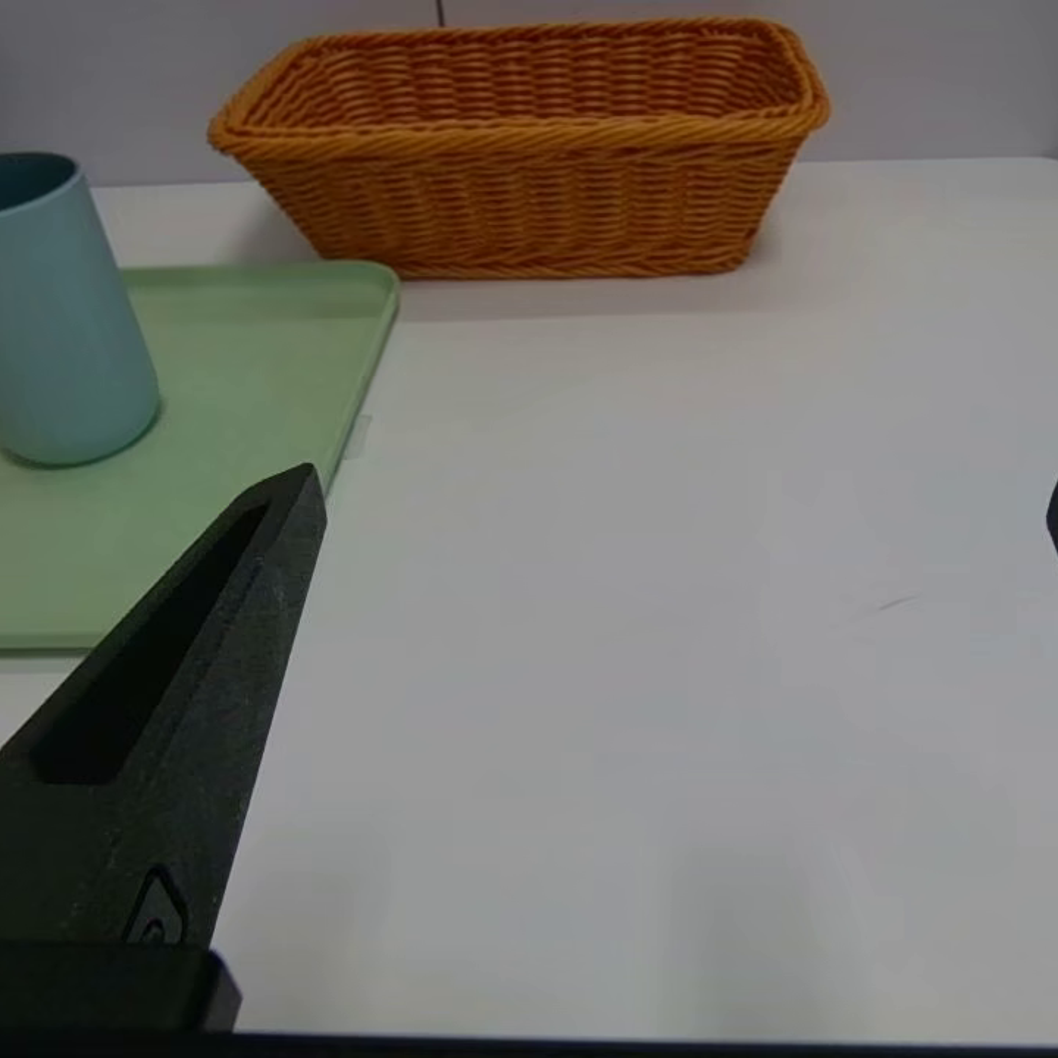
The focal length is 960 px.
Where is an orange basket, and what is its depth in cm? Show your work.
Position in the image: (525, 152)
Opposite edges: (242, 165), (802, 141)
Apparent size = sqrt((802 - 242)^2 + (165 - 141)^2) = 561 px
Real size: about 25.6 cm
Depth = focal length * real size / apparent size = 960 * 25.6 / 561 = 43.8 cm
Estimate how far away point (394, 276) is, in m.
0.48
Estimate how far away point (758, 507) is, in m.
0.35
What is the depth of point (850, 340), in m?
0.44
